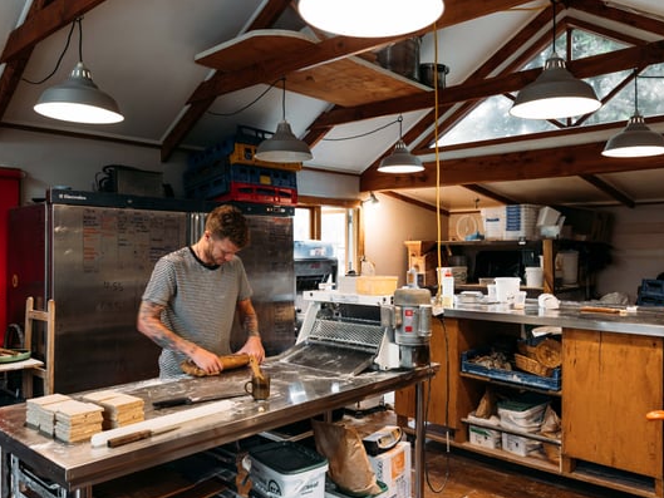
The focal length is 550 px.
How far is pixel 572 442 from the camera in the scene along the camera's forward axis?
9.97ft

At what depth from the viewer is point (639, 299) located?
5.73 metres

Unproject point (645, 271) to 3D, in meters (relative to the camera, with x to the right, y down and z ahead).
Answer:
(4.01, 0.29, 6.80)

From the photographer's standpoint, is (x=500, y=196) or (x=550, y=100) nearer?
(x=550, y=100)

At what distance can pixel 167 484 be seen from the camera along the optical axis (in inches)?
77.0

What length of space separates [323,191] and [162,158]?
2099 millimetres

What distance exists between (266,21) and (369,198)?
3.23m

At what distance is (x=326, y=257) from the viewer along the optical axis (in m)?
6.34

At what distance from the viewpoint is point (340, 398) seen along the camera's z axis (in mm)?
2047

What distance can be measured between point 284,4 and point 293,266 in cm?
238

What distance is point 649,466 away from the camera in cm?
275

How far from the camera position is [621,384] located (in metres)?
2.86

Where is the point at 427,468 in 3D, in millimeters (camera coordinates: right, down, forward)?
(613, 1409, 3498)

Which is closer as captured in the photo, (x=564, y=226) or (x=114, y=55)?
(x=114, y=55)

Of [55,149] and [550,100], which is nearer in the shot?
[550,100]

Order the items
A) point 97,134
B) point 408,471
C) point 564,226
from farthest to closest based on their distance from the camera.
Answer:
1. point 564,226
2. point 97,134
3. point 408,471

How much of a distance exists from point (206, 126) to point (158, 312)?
11.0 ft

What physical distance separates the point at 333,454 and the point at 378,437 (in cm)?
27

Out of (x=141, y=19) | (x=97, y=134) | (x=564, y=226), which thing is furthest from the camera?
(x=564, y=226)

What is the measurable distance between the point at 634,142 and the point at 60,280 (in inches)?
156

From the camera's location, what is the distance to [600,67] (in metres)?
4.30

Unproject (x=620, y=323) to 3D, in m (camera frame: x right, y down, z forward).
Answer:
(1.54, 0.40, 2.85)

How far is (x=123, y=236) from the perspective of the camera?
4303 mm
